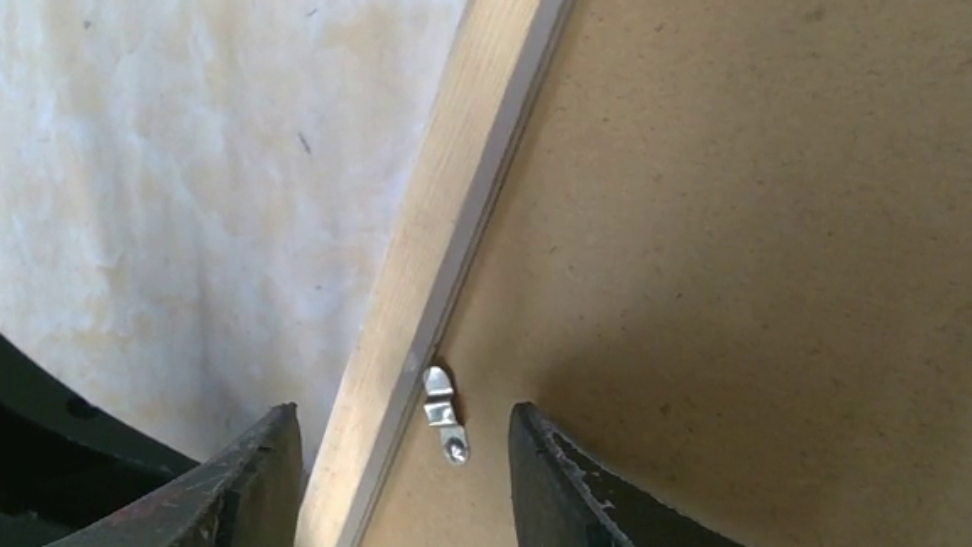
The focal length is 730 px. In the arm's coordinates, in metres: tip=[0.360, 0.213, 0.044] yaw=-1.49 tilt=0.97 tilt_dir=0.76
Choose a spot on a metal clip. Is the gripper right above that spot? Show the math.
Metal clip: at (442, 419)
Spot straight below the gripper: (464, 400)
Gap right in the image ≈ -0.005 m
Gap up in the image ≈ -0.006 m
Image right, in the arm's axes = (cos(yaw), sin(yaw)) = (cos(-1.49), sin(-1.49)) = (0.081, -0.997)
Image up, in the arm's axes = (-sin(yaw), cos(yaw)) = (0.997, 0.081)
Move = gap right × image right + gap up × image up = -0.005 × (0.081, -0.997) + (-0.006) × (0.997, 0.081) = (-0.006, 0.004) m
Target = tip + move = (0.360, 0.213) + (-0.006, 0.004) = (0.354, 0.217) m
Distance to move = √((-0.006)² + 0.004²) = 0.007 m
Lined up (within 0.02 m)? 0.007 < 0.02, so yes
